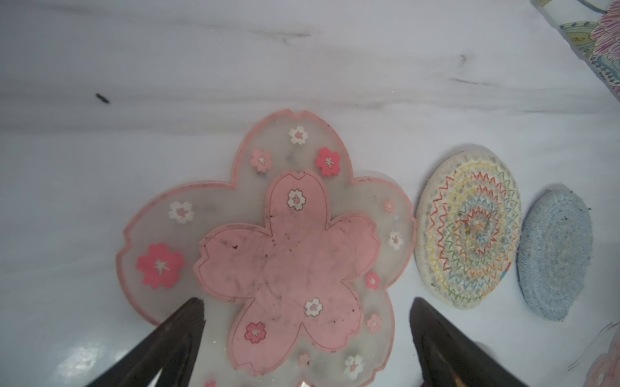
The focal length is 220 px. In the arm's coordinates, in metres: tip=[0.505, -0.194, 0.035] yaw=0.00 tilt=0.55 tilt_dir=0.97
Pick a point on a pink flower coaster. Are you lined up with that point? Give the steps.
Pink flower coaster: pixel (285, 261)
Where the gripper would land: (291, 290)
Error right in the picture ≈ -0.003 m
Error up in the picture ≈ 0.014 m
Picture right, in the arm's axes = (cos(yaw), sin(yaw)) = (cos(0.00), sin(0.00)) = (1.000, 0.000)
Picture up, in the arm's axes = (-sin(yaw), cos(yaw)) = (0.000, 1.000)
Move = error right × picture right + error up × picture up = -0.003 × (1.000, 0.000) + 0.014 × (0.000, 1.000) = (-0.003, 0.014) m
New position = tip + move = (0.505, -0.194) + (-0.003, 0.014) = (0.502, -0.180) m
Length of the move = √((-0.003)² + 0.014²) = 0.014 m
Lined up (within 0.02 m)? 0.014 < 0.02, so yes
